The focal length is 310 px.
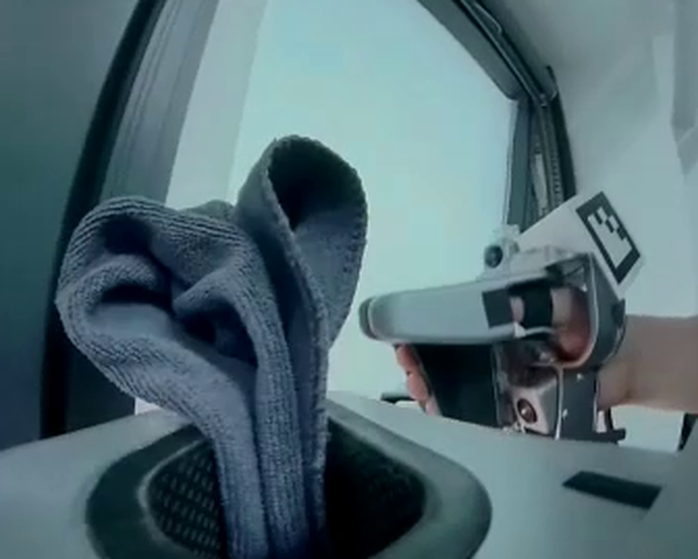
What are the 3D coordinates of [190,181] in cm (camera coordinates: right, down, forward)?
(-15.2, -9.4, 26.7)

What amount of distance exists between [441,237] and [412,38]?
1.171 ft

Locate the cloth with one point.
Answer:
(231, 310)

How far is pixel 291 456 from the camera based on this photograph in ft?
0.27

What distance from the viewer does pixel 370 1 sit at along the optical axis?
389 mm

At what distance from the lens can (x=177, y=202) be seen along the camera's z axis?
0.26 meters

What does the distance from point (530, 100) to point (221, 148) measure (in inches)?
31.35

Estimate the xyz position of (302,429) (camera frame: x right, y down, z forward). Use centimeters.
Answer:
(-1.2, 4.3, 8.6)

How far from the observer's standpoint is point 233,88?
27.9 cm

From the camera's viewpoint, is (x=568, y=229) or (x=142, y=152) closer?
(x=142, y=152)

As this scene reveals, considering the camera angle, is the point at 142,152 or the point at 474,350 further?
the point at 474,350

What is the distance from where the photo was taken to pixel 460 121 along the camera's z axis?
1.893 feet

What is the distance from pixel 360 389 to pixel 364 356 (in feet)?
0.18

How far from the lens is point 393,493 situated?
0.07 meters

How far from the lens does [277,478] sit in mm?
81

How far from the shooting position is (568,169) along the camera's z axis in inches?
26.82

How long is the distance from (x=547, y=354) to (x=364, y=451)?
6.31 inches

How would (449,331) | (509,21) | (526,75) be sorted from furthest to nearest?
1. (526,75)
2. (509,21)
3. (449,331)
